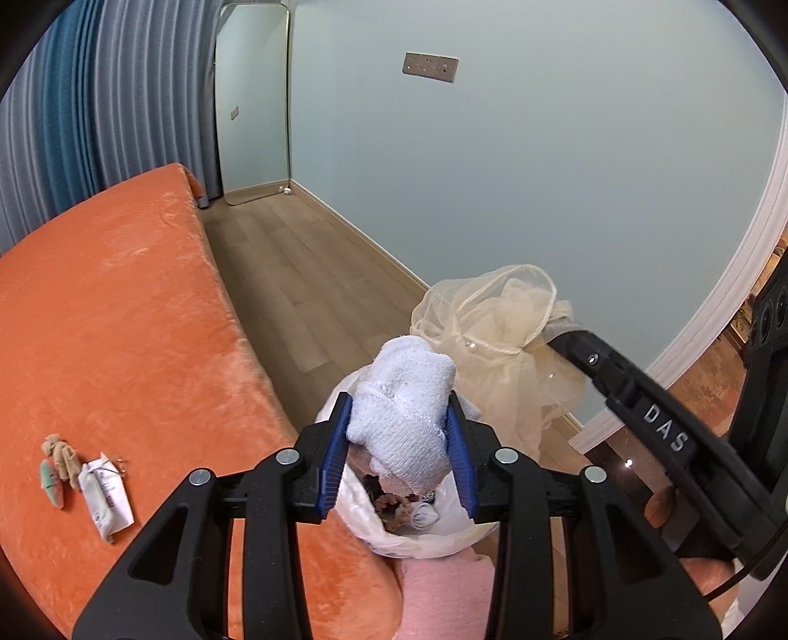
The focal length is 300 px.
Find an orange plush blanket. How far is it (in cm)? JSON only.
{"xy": [148, 307], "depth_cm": 43.5}
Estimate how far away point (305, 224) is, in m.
1.603
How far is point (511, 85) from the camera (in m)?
0.626
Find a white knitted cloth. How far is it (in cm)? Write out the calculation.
Position in the image: (400, 399)
Opposite edges: (352, 411), (444, 417)
Size in pixels = sqrt((444 - 352)^2 + (417 - 411)^2) = 92 px
True size: about 3.2 cm
Distance = focal length * true size / size in pixels = 300 * 3.2 / 92 = 10.4 cm
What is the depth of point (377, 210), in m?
1.331
